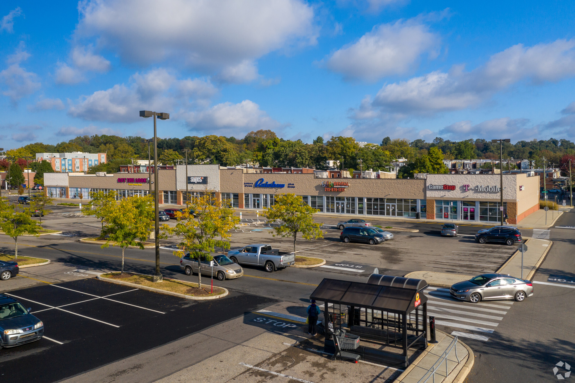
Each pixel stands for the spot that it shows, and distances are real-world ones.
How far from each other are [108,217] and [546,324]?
24.4m

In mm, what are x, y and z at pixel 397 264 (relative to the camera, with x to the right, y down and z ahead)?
(8076, 5360, 28938)

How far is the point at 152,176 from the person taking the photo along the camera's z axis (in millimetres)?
78875

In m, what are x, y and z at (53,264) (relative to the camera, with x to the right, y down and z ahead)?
(-17.57, 5.51, 29.52)

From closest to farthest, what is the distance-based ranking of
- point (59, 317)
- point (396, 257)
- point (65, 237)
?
point (59, 317), point (396, 257), point (65, 237)

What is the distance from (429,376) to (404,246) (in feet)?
86.2

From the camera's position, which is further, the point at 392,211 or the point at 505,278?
the point at 392,211

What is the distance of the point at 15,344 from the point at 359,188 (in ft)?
174

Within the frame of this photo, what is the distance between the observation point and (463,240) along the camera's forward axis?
4066 cm

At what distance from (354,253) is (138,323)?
20.4 metres

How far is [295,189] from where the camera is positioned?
6838cm

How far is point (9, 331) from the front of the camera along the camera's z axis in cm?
1406

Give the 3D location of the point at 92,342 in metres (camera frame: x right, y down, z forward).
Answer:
(-7.35, 5.71, 14.84)

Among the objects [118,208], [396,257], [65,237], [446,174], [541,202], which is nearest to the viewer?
[118,208]

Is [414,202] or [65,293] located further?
[414,202]

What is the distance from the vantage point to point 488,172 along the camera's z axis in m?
66.2

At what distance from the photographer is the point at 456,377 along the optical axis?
11859mm

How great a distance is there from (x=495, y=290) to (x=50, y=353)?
20.0 m

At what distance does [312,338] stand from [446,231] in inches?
1261

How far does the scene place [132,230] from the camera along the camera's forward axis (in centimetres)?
2497

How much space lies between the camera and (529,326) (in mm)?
16281

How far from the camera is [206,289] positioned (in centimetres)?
2219

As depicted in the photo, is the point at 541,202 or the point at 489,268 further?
the point at 541,202
